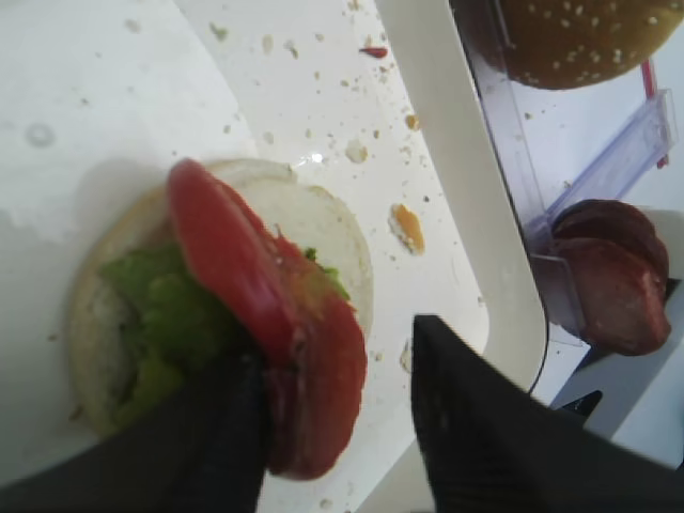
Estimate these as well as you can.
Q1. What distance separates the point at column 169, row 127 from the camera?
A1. ~0.144 meters.

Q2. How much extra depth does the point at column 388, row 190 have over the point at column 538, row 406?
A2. ~0.118 meters.

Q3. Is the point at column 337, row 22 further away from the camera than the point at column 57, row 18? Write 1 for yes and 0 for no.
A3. 1

